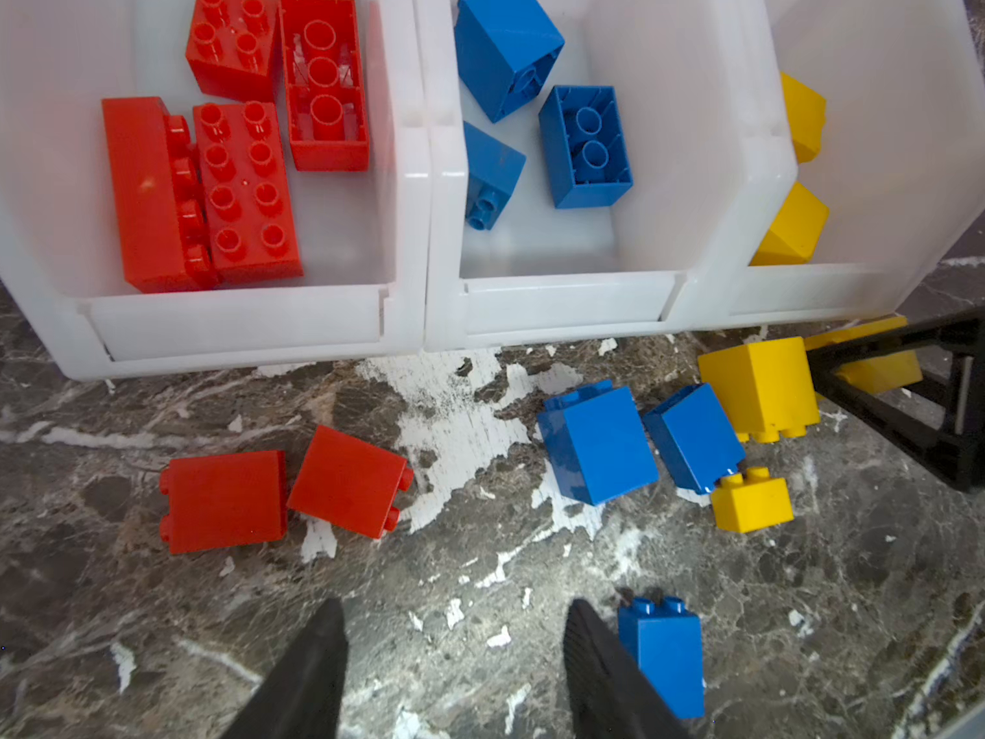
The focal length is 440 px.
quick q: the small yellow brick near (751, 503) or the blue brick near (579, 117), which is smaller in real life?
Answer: small yellow brick
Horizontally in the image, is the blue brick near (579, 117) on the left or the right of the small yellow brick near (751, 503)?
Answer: left
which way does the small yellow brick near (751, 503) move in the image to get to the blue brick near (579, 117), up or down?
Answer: up
